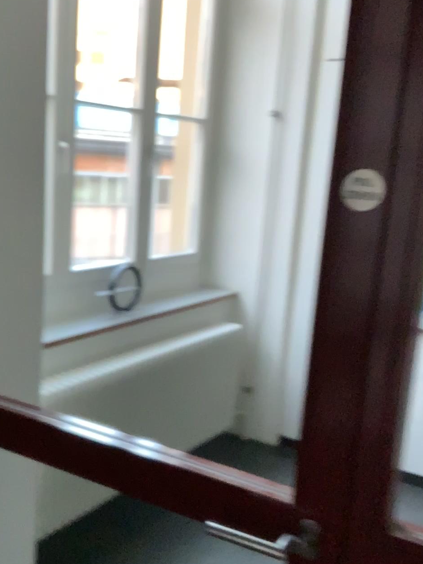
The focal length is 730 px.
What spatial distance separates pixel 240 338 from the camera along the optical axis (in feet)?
13.8

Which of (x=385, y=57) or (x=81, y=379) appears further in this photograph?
(x=81, y=379)

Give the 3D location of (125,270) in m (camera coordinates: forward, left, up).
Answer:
(3.62, 0.43, 0.05)

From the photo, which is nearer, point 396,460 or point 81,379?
point 396,460

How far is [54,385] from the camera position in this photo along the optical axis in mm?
2771

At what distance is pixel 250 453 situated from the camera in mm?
3988

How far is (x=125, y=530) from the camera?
3081 millimetres

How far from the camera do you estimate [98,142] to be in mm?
4561

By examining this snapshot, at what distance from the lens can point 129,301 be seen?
3.66m

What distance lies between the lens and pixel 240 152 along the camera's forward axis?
13.5 ft

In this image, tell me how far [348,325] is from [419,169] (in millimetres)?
246

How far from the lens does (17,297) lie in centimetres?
217

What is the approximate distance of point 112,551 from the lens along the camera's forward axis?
2.93m

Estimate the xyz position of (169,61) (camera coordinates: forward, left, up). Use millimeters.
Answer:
(4199, 241, 1259)

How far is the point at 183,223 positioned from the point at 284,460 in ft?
4.63

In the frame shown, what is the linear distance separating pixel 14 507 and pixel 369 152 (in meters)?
1.80

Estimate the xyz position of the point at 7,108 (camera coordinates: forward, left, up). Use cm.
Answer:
(203, 57, 49)

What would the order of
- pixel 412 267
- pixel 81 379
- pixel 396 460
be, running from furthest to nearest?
pixel 81 379 → pixel 396 460 → pixel 412 267

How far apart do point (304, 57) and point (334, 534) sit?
3102 mm

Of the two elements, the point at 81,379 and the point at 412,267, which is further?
the point at 81,379

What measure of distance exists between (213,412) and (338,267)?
2.83 metres

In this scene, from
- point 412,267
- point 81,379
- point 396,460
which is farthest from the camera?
point 81,379

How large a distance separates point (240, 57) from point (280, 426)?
2.05 meters
